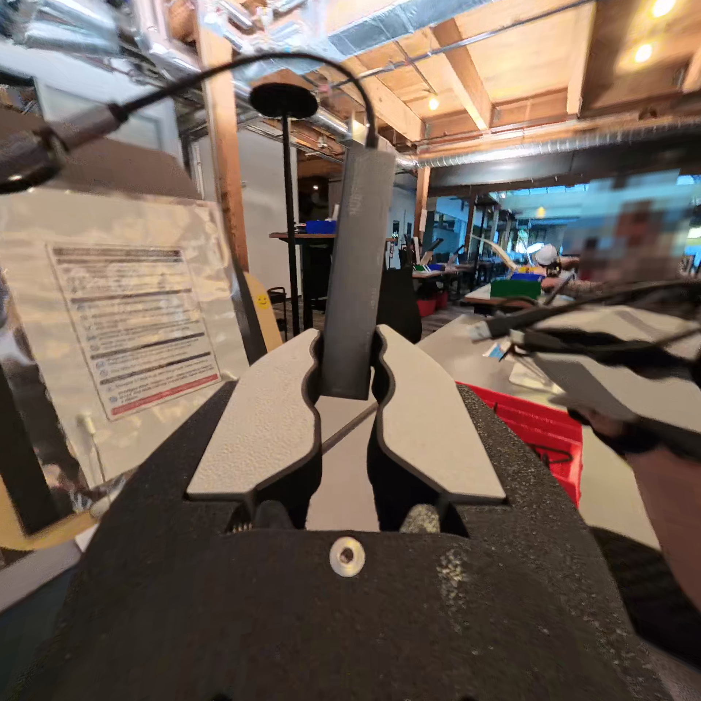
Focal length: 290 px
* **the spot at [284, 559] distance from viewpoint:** 49 millimetres
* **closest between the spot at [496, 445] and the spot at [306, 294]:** The spot at [496, 445]
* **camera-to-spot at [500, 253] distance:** 2064 millimetres
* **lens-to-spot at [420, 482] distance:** 65 millimetres
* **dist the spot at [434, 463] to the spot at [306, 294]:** 2795 millimetres
